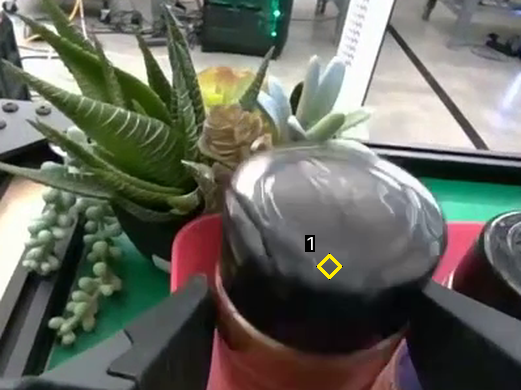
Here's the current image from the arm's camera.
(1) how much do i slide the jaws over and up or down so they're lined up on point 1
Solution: Right 1 millimetre and up 22 millimetres
